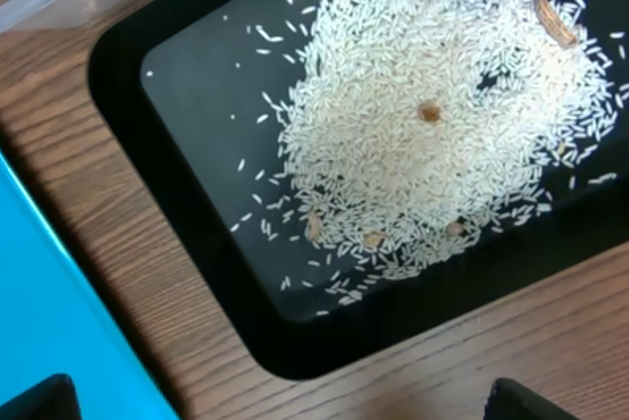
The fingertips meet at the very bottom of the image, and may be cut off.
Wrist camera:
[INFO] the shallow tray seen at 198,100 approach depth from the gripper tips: 0.187 m
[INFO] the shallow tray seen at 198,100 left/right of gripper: Left
